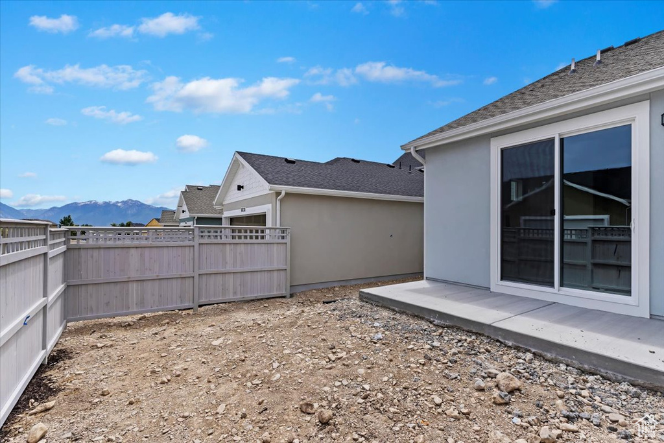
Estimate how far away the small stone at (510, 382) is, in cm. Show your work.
Edges: (496, 383), (520, 383)
Real span ~ 20.7 cm
Span in the image = 520 - 496 = 24 px
Focal length ~ 300 px
Distance = focal length * real span / span in the image = 300 * 20.7 / 24 = 258.8 cm
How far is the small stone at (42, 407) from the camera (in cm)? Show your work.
Edges: (28, 412), (55, 404)
Real span ~ 24.8 cm
Span in the image = sqrt((55 - 28)**2 + (412 - 404)**2) = 28 px
Distance = focal length * real span / span in the image = 300 * 24.8 / 28 = 265.7 cm
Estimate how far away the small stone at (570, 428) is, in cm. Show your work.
Edges: (559, 426), (578, 429)
Real span ~ 13.5 cm
Span in the image = sqrt((578 - 559)**2 + (429 - 426)**2) = 19 px
Distance = focal length * real span / span in the image = 300 * 13.5 / 19 = 213.2 cm
